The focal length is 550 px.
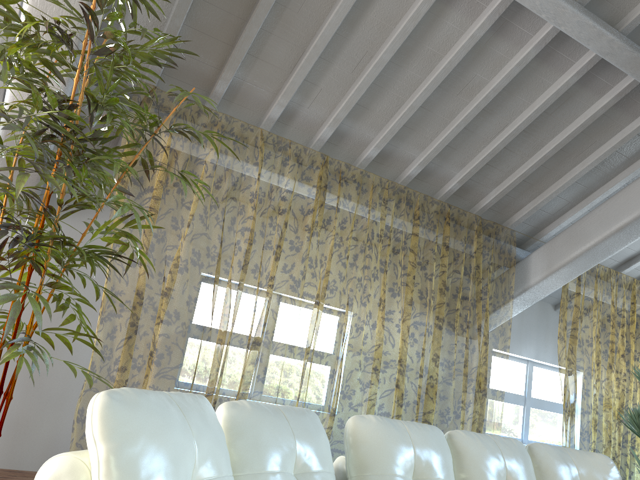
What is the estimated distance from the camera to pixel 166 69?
3.71 metres

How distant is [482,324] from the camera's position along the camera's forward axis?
383 inches

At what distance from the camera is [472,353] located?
9.62 metres

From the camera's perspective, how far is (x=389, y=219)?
9.76 m

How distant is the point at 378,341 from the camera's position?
44.1 feet

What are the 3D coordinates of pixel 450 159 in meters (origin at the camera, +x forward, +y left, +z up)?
(4.54, -1.07, 0.66)

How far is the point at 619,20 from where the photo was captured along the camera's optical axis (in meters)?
3.63

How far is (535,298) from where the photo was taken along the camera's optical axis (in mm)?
5252

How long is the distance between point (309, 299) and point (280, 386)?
5.40 feet

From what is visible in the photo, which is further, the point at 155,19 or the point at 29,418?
the point at 29,418

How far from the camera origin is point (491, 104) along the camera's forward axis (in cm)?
412

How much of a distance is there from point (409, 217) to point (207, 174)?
11.8 ft

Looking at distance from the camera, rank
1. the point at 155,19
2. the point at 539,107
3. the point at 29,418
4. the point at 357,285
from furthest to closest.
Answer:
1. the point at 357,285
2. the point at 539,107
3. the point at 29,418
4. the point at 155,19

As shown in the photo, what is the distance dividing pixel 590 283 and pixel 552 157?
724cm

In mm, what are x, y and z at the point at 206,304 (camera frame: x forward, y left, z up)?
(8526, 1745, -985)

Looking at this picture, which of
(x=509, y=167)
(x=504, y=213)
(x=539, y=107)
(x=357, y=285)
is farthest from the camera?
(x=357, y=285)

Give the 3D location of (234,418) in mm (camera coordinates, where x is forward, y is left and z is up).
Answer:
(1597, 248, -514)

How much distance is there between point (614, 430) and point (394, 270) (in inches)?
367

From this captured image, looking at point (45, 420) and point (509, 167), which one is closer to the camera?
point (45, 420)

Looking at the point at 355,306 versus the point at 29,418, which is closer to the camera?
the point at 29,418

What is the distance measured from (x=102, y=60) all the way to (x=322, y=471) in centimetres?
181

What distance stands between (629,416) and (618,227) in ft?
4.83

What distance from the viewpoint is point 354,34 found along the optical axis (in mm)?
3597
